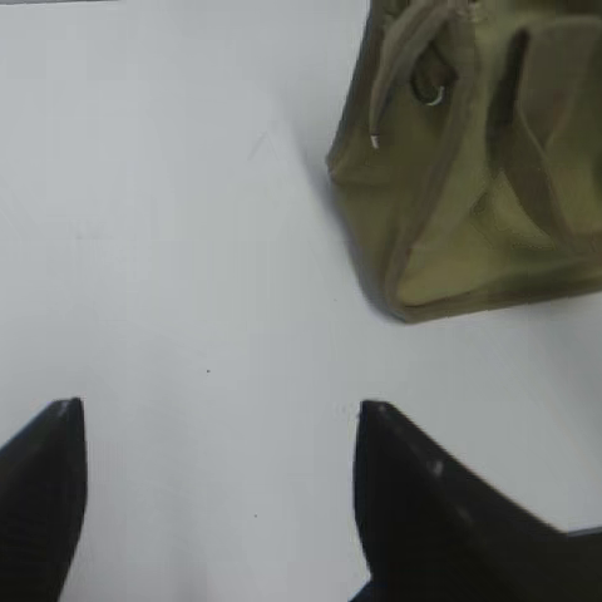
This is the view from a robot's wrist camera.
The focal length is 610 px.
Input: From the wrist camera, does the bag seen at (467, 159) show up left or right of the gripper?
(a) left
(b) right
Output: b
Input: fingertips to the bag seen at (467, 159), forward component along the tool axis only?
(a) 103 mm
(b) 68 mm
(c) 156 mm
(d) 236 mm
Output: d
